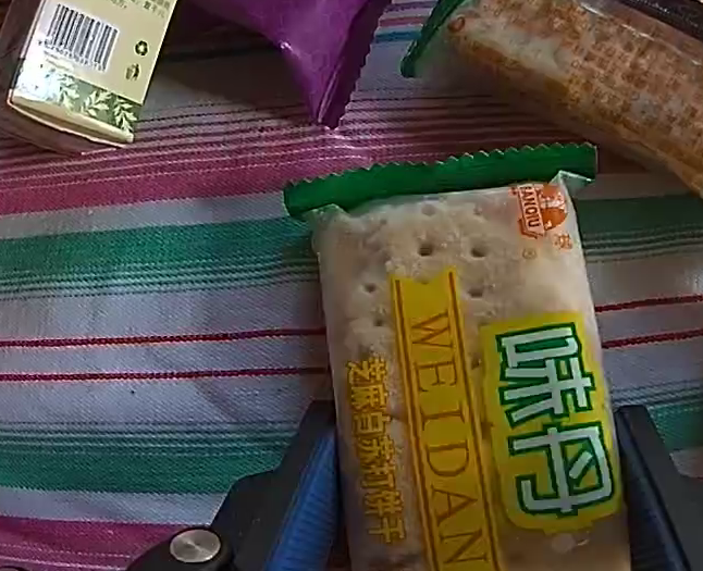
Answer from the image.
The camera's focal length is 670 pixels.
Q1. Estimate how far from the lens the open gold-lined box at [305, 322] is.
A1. I can't find the open gold-lined box in this picture.

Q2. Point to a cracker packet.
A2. [481, 441]

